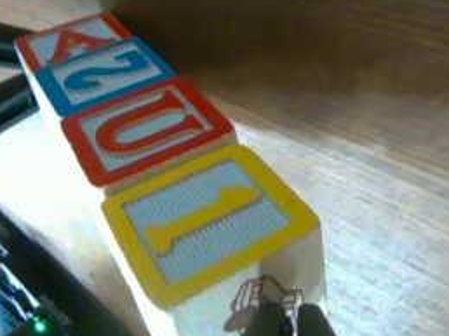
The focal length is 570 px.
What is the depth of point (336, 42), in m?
0.116
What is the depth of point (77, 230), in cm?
35.2
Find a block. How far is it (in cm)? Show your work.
Location: (154, 127)
Edges: (79, 159), (209, 104)
Size in the image = sqrt((209 - 79)^2 + (159 - 104)^2) = 141 px
Real size ≈ 2.9 cm
Distance from the camera = focal length * real size / size in the image = 570 * 2.9 / 141 = 11.7 cm
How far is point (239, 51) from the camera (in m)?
0.140
